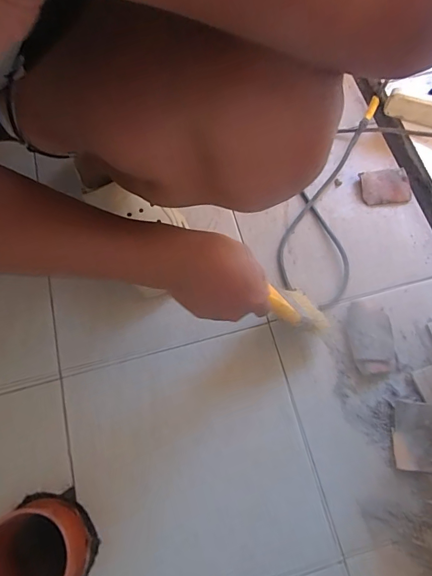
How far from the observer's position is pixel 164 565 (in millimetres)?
462

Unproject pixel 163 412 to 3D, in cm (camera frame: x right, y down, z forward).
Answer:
(-6.9, 16.4, 52.8)

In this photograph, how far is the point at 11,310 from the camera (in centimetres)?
57.6

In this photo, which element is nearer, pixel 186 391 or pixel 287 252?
pixel 186 391

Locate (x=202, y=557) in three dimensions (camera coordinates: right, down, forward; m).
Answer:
(-0.015, 0.308, 0.463)

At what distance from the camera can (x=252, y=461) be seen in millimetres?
505

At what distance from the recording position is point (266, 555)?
465 mm

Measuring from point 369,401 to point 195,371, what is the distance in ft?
0.772

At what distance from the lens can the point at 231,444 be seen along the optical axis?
20.19 inches

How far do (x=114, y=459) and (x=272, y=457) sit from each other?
0.659ft

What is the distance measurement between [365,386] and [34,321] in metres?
0.470

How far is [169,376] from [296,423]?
18.1cm

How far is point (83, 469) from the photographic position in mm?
507

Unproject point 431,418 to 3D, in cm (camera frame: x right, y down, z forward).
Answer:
(27.3, 16.4, 49.6)

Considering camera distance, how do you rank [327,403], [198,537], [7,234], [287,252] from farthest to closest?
[287,252], [327,403], [198,537], [7,234]

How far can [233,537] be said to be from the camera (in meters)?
0.472

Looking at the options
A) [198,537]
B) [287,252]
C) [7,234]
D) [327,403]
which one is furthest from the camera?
[287,252]

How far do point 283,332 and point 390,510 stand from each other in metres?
0.250

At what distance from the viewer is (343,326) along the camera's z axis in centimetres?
55.5

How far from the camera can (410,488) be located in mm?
482

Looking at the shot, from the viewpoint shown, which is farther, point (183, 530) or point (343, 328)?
point (343, 328)

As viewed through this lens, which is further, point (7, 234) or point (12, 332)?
point (12, 332)
